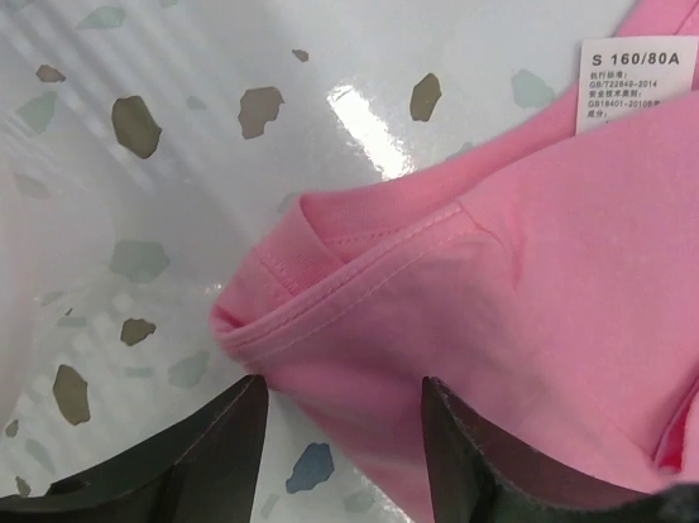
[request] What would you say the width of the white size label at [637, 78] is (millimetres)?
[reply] 21 mm
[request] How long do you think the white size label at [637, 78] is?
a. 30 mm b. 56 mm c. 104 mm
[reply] a.
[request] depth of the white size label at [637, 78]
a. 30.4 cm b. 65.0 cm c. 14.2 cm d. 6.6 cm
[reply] c.
